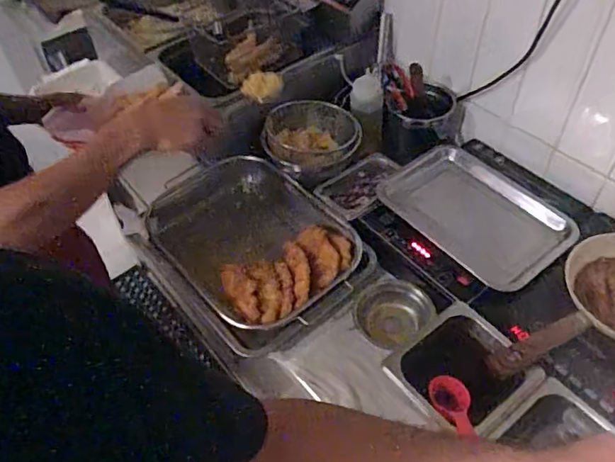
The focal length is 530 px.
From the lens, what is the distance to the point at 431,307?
87.3cm

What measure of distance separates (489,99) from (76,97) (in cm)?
79.4

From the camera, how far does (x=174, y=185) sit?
1.101 meters

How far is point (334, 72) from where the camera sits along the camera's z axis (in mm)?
1133

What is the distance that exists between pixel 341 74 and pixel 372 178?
0.248 metres

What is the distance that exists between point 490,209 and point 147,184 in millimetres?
674

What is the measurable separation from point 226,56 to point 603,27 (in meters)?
0.711

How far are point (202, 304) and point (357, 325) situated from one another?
0.863 ft

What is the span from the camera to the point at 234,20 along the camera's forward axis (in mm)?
1293

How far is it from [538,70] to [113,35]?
3.531ft

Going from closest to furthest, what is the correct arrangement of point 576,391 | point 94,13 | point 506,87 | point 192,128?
point 576,391, point 506,87, point 192,128, point 94,13

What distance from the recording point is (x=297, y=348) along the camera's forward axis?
871 millimetres

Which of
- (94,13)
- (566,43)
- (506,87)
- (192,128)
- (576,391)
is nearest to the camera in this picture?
(576,391)

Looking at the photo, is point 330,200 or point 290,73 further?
point 290,73

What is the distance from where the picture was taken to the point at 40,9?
2052mm

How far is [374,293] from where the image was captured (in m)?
0.913

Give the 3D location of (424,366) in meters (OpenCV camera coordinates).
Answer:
(0.174, 0.202, 0.793)

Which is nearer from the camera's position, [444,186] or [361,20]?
[444,186]

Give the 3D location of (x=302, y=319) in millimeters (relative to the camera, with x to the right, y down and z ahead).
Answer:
(-8, 141, 843)

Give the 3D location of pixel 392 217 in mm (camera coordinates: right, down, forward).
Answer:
(159, -26, 989)

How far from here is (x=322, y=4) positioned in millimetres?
1187

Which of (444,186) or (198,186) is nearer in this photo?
(444,186)

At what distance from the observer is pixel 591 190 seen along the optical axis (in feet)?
3.141
